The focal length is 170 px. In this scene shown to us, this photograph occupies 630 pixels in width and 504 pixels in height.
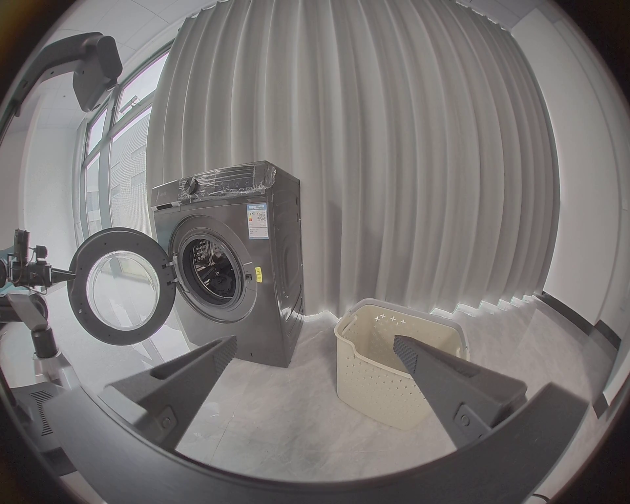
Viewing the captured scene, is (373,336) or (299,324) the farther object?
(299,324)

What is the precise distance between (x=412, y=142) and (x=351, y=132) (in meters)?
0.325

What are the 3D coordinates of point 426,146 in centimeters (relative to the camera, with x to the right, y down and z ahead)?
(58.6, -55.7, 70.9)

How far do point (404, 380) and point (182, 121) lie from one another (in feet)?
5.692

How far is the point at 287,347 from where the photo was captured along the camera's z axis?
2.202 feet

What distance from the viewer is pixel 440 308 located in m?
0.978

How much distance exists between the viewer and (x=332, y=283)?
1.016 metres

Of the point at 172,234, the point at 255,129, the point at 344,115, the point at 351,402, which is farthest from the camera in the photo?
the point at 255,129

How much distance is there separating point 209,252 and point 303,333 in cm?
69.8

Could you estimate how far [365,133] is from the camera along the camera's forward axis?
77.5 centimetres

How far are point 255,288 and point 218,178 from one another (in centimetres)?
39.1

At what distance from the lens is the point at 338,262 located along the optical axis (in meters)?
0.945

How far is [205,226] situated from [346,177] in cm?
67.6

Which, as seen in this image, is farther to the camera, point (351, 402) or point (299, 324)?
point (299, 324)

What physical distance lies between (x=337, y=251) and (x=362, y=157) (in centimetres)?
53.3

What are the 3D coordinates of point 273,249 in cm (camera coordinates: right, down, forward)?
(-13.1, -0.8, 53.1)

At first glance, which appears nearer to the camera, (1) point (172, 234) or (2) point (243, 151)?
(1) point (172, 234)

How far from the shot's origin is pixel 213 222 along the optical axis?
53.2 centimetres

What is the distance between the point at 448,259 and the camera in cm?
86.9

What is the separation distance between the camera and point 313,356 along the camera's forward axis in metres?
0.754

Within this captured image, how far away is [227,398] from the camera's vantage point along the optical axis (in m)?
0.504

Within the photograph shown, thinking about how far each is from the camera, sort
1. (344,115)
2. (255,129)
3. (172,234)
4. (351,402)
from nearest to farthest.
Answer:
(351,402)
(172,234)
(344,115)
(255,129)

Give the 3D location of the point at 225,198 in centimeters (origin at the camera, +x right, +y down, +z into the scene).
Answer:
(-28.6, -17.1, 49.3)
